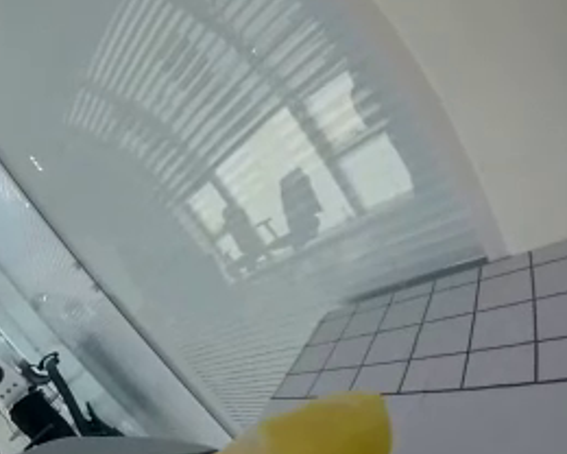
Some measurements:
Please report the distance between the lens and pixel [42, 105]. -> about 71.8 cm
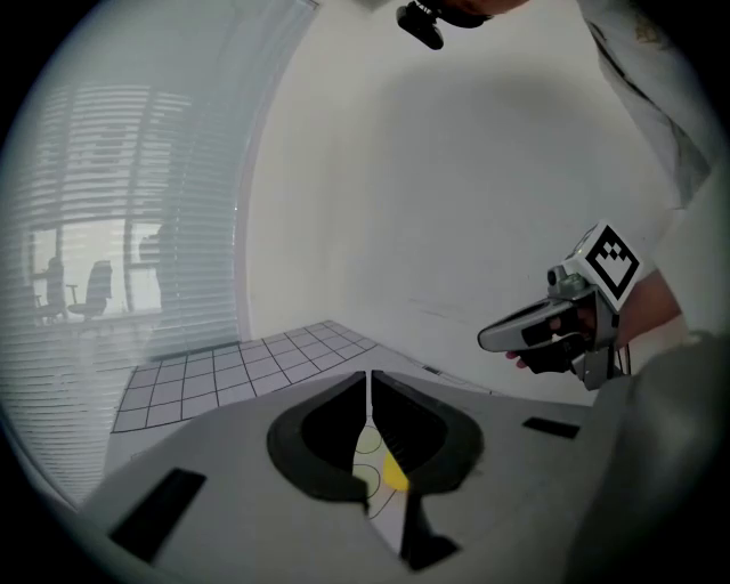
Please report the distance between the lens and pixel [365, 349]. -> about 43.5 cm
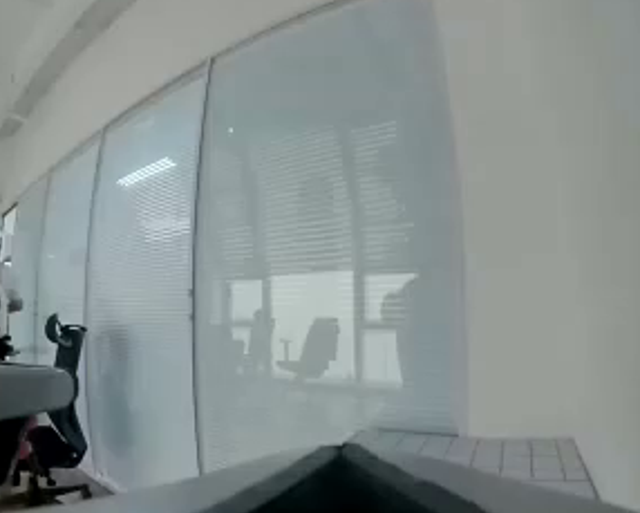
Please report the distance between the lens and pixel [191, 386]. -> about 131.5 cm
